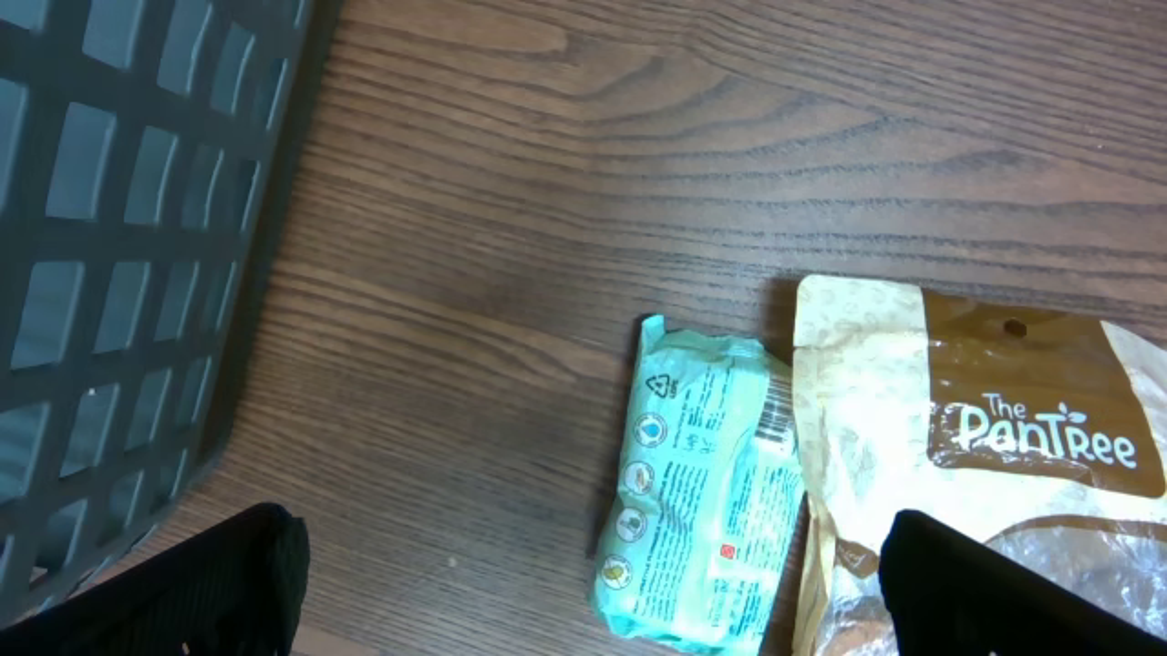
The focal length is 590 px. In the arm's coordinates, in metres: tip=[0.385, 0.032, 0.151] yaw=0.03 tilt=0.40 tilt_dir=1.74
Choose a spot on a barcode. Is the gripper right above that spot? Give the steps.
Barcode: pixel (775, 425)
Where the gripper would land: (605, 387)
Offset right in the picture ≈ 0.066 m
Offset up in the picture ≈ -0.010 m
Picture right, in the arm's axes = (cos(yaw), sin(yaw)) = (cos(0.03), sin(0.03)) = (1.000, 0.030)
Picture up, in the arm's axes = (-sin(yaw), cos(yaw)) = (-0.030, 1.000)
Move = offset right × picture right + offset up × picture up = 0.066 × (1.000, 0.030) + (-0.010) × (-0.030, 1.000) = (0.066, -0.008) m
New position = tip + move = (0.385, 0.032) + (0.066, -0.008) = (0.451, 0.024) m
Length of the move = √(0.066² + (-0.008)²) = 0.066 m
Lined up (within 0.02 m)? 0.066 ≥ 0.02, so no
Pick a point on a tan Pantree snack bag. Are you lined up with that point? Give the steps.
Tan Pantree snack bag: pixel (981, 409)
Where the gripper would land: (605, 387)
Offset right in the picture ≈ 0.124 m
Offset up in the picture ≈ 0.003 m
Picture right, in the arm's axes = (cos(yaw), sin(yaw)) = (cos(0.03), sin(0.03)) = (1.000, 0.030)
Picture up, in the arm's axes = (-sin(yaw), cos(yaw)) = (-0.030, 1.000)
Move = offset right × picture right + offset up × picture up = 0.124 × (1.000, 0.030) + 0.003 × (-0.030, 1.000) = (0.124, 0.007) m
New position = tip + move = (0.385, 0.032) + (0.124, 0.007) = (0.509, 0.039) m
Length of the move = √(0.124² + 0.007²) = 0.124 m
Lined up (within 0.02 m)? 0.124 ≥ 0.02, so no
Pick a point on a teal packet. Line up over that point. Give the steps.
Teal packet: pixel (699, 529)
Where the gripper would land: (605, 387)
Offset right in the picture ≈ 0.037 m
Offset up in the picture ≈ -0.049 m
Picture right, in the arm's axes = (cos(yaw), sin(yaw)) = (cos(0.03), sin(0.03)) = (1.000, 0.030)
Picture up, in the arm's axes = (-sin(yaw), cos(yaw)) = (-0.030, 1.000)
Move = offset right × picture right + offset up × picture up = 0.037 × (1.000, 0.030) + (-0.049) × (-0.030, 1.000) = (0.038, -0.048) m
New position = tip + move = (0.385, 0.032) + (0.038, -0.048) = (0.423, -0.016) m
Length of the move = √(0.038² + (-0.048)²) = 0.061 m
Lined up to begin with (within 0.02 m)? 0.061 ≥ 0.02, so no
